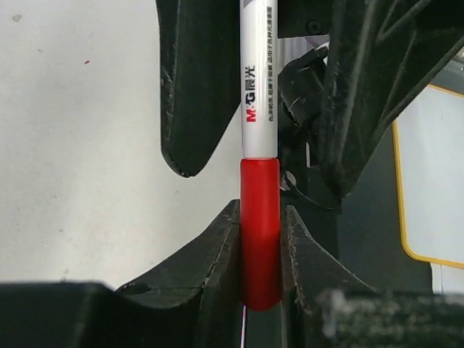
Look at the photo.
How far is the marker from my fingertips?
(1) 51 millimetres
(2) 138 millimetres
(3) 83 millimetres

1

